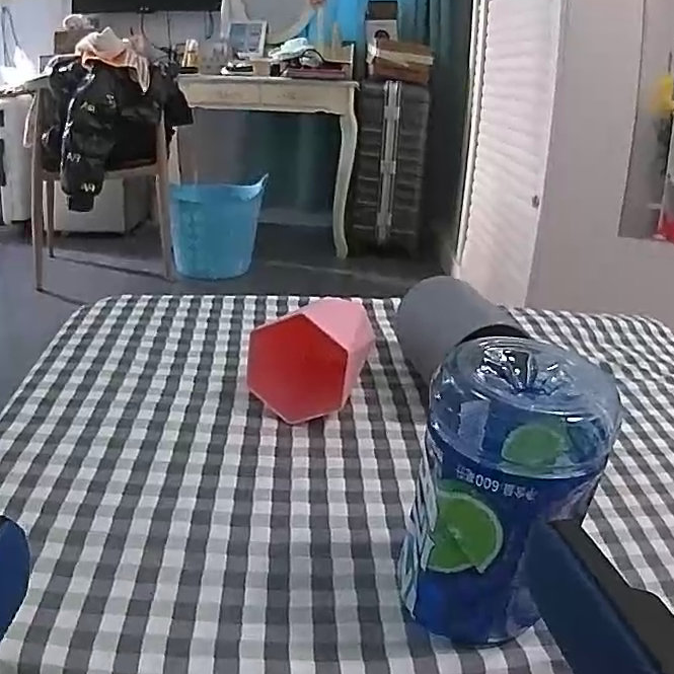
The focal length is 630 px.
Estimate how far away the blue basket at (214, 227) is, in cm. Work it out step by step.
Physical span ~ 30.3 cm
Edges: (170, 227), (257, 227)
Apparent span = 257 - 170 = 87 px
Depth = focal length * physical span / apparent span = 630 * 30.3 / 87 = 219.4 cm
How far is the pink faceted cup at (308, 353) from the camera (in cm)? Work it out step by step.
Physical span ~ 6.5 cm
Edges: (290, 312), (335, 414)
Apparent span = sqrt((335 - 290)**2 + (414 - 312)**2) = 111 px
Depth = focal length * physical span / apparent span = 630 * 6.5 / 111 = 36.9 cm
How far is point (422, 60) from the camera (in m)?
2.186
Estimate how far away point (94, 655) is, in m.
0.212
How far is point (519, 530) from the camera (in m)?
0.197
